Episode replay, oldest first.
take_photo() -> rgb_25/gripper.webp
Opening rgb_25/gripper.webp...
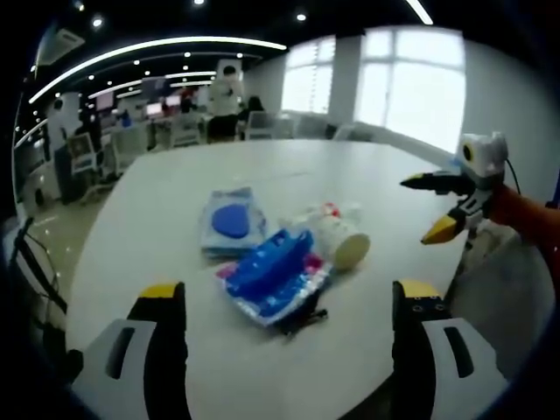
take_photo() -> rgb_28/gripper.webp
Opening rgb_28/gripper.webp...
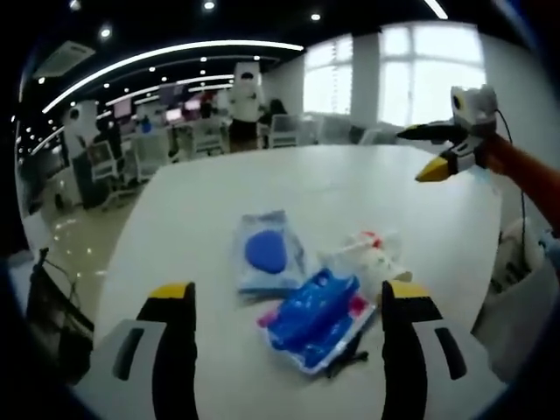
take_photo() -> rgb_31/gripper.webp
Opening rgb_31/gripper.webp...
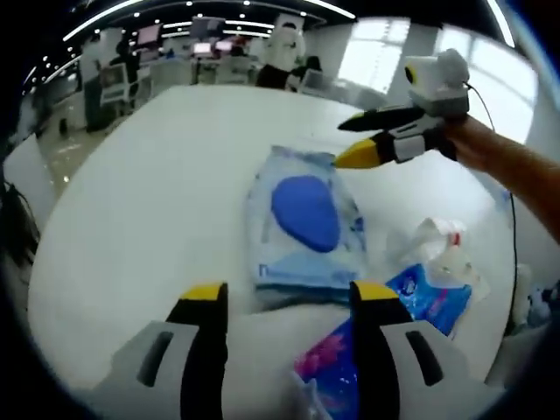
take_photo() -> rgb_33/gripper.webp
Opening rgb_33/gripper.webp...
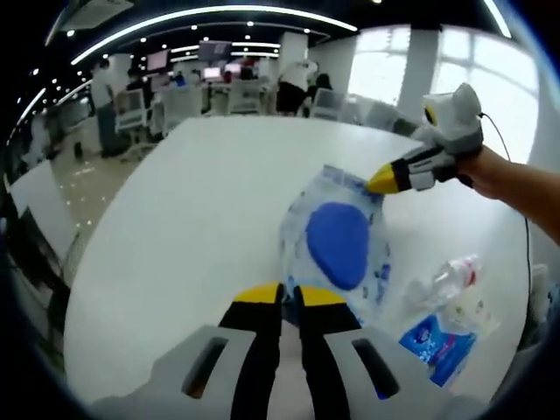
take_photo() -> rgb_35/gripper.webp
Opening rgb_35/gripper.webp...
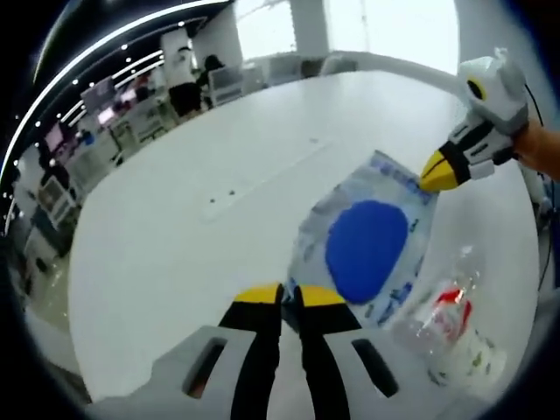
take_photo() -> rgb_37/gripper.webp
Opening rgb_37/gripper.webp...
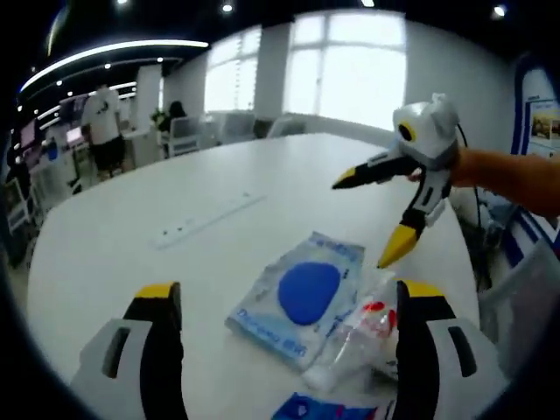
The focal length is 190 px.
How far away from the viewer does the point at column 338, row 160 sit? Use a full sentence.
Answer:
By my estimate, the point at column 338, row 160 is 2.9 ft from the camera.
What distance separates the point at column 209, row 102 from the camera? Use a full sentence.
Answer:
From where the picture was taken, the point at column 209, row 102 is about 11.8 ft away.
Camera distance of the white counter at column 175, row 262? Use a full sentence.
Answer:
The white counter at column 175, row 262 has a depth from the camera of 0.8 ft.
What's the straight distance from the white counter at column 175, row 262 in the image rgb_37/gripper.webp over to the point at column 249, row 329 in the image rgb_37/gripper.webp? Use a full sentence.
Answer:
The Euclidean distance from the white counter at column 175, row 262 in the image rgb_37/gripper.webp to the point at column 249, row 329 in the image rgb_37/gripper.webp measures 0.6 ft.
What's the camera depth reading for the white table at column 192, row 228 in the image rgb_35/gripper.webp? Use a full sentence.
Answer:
The camera's distance to the white table at column 192, row 228 in the image rgb_35/gripper.webp comes out to 0.8 ft.
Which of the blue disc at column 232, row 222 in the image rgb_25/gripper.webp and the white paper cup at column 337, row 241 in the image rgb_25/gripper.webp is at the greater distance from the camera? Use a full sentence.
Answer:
Looking at the blue disc at column 232, row 222 in the image rgb_25/gripper.webp and the white paper cup at column 337, row 241 in the image rgb_25/gripper.webp, the one further back is the blue disc.
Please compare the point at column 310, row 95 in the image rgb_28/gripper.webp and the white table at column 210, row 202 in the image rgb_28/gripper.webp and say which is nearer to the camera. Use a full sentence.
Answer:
Between the point at column 310, row 95 in the image rgb_28/gripper.webp and the white table at column 210, row 202 in the image rgb_28/gripper.webp, the lens is nearest to the white table at column 210, row 202 in the image rgb_28/gripper.webp.
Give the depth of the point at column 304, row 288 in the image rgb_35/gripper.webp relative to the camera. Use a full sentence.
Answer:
The point at column 304, row 288 in the image rgb_35/gripper.webp appears at a camera distance of 0.3 ft.
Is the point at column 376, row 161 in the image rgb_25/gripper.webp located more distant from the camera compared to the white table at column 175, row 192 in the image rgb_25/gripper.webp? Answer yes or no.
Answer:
yes
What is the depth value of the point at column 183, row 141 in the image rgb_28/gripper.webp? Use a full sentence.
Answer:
The depth of the point at column 183, row 141 in the image rgb_28/gripper.webp is 9.3 ft.
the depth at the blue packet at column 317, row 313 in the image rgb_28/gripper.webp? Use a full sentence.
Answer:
The blue packet at column 317, row 313 in the image rgb_28/gripper.webp appears at a camera distance of 0.6 ft.
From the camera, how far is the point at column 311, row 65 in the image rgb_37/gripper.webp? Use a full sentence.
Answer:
The point at column 311, row 65 in the image rgb_37/gripper.webp appears at a camera distance of 7.0 ft.
